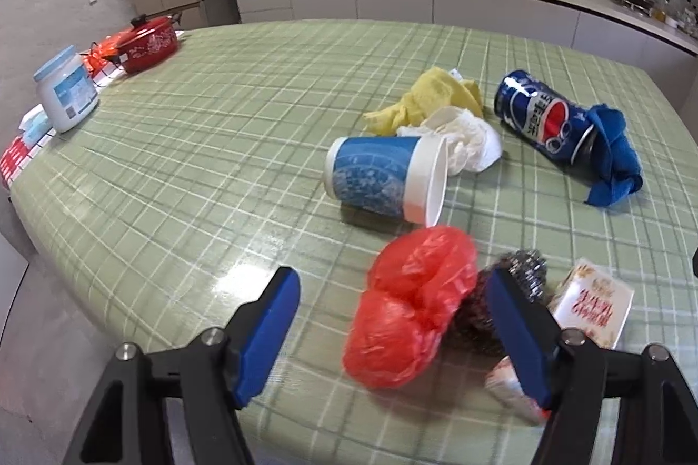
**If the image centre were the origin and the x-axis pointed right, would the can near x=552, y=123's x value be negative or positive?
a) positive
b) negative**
a

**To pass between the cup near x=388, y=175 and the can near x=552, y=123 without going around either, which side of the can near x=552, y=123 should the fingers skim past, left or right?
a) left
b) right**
a

